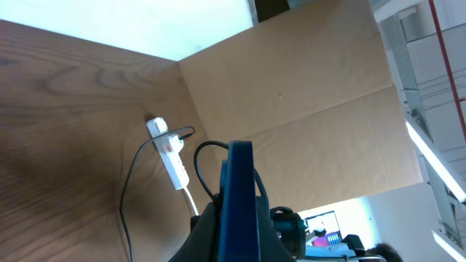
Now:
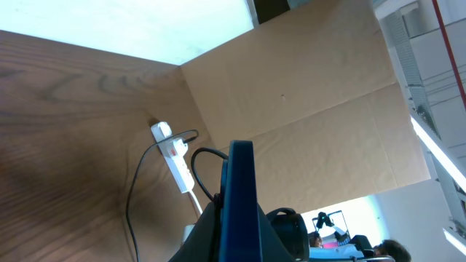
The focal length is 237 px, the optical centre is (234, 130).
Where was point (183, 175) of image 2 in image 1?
[177, 171]
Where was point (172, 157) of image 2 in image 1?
[167, 153]
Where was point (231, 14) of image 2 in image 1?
[231, 11]
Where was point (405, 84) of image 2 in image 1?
[401, 88]
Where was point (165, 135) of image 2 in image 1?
[161, 130]
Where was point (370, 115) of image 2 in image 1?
[366, 117]
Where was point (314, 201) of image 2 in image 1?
[308, 201]
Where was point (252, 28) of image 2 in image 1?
[251, 26]
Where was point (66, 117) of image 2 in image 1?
[61, 110]
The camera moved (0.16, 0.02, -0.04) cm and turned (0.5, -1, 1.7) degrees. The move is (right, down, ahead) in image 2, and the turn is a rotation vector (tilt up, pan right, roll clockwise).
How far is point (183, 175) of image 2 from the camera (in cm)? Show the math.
Match in image 1: (177, 171)
Lens distortion: small
With the camera's turn undone = (177, 171) rotated by (-0.5, 1, -1.7) degrees = (183, 175)
Parallax in x = 183 − 183 = 0 px, too small to triangulate
Depth ≈ 65.6 cm
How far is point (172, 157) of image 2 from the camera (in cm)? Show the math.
Match in image 1: (167, 153)
Lens distortion: small
With the camera's turn undone = (167, 153) rotated by (-0.5, 1, -1.7) degrees = (172, 157)
Parallax in x = 172 − 172 = 0 px, too small to triangulate
Depth ≈ 64.2 cm
